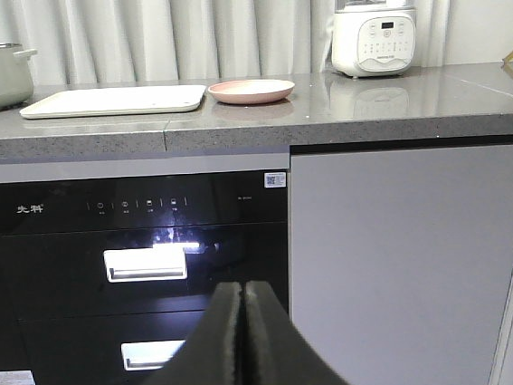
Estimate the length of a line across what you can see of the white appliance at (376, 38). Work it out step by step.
True span: about 21.2 cm
Opposite edges: (333, 38), (414, 38)
Span in the image = 414 - 333 = 81 px
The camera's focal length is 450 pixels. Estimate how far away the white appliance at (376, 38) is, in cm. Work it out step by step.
Depth = focal length * true span / span in the image = 450 * 21.2 / 81 = 117.8 cm
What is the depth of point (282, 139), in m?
0.82
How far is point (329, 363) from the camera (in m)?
1.05
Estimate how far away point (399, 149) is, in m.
0.83
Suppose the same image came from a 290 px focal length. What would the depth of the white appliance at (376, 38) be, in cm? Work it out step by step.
Depth = focal length * true span / span in the image = 290 * 21.2 / 81 = 75.9 cm
